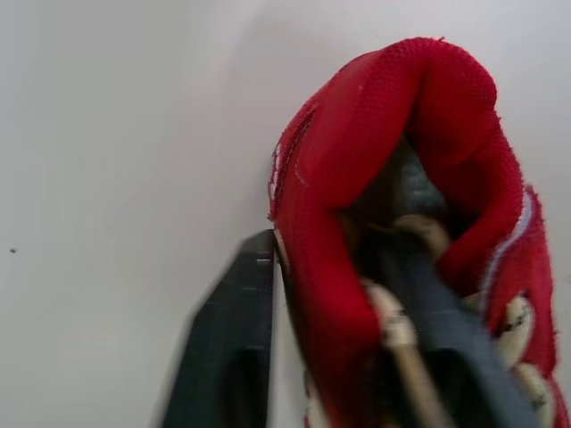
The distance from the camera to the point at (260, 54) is 10.8 cm.
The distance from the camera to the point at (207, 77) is 10.9 cm.
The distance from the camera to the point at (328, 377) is 6.7 cm.
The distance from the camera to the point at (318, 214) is 7.1 cm.
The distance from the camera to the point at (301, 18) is 10.7 cm.
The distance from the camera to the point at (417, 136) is 7.6 cm.
